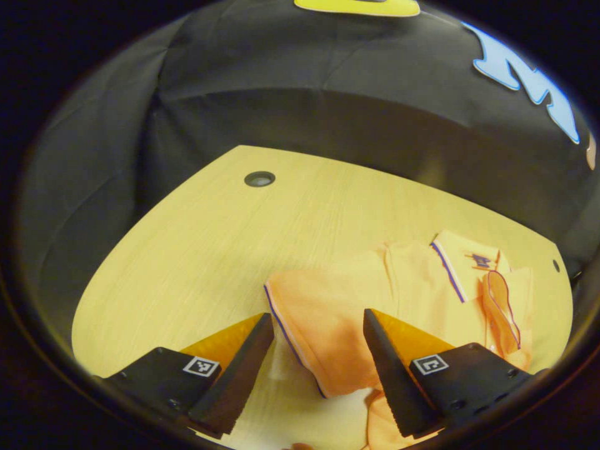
Input: Give me the depth of the desk at (199,250).
Output: 22.8 cm.
Input: From where this photo was taken, how far away is the surface at (225,233)?
Output: 25.3 cm.
Input: Estimate the camera's range to the surface at (257,295).
Output: 19.0 cm.
Input: The surface at (354,257) from the desk at (199,250), distance?
Output: 19.4 cm.
Input: What's the camera depth reading for the surface at (298,180)?
Output: 36.1 cm.
Input: Give me the range from the camera to the surface at (155,197).
Output: 69.2 cm.
Input: Distance from camera to the surface at (170,282) minus distance to the surface at (355,377): what is it?
Output: 6.8 cm.
Input: What's the depth of the surface at (354,257) in this frame?
Output: 23.5 cm.
